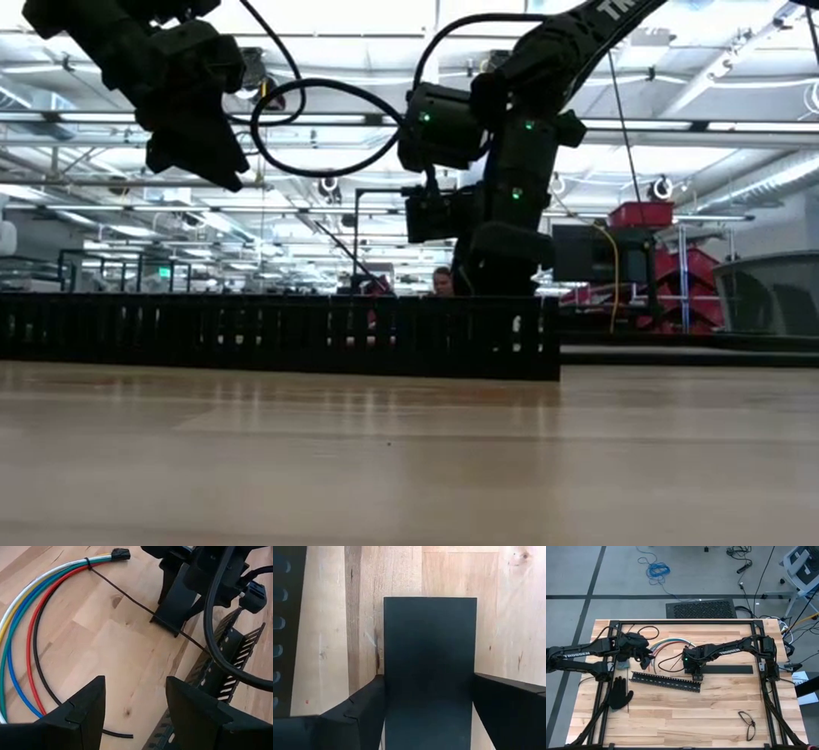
The thin dark ziptie at (128, 597): still ahead of the fingertips after they advance 8 inches in the direction they face?
[1] Yes
[2] No
[1] Yes
Does the hand's line of travel pass the thin dark ziptie at (128, 597) at a distance of 0.83 inches or less?
[1] Yes
[2] No
[2] No
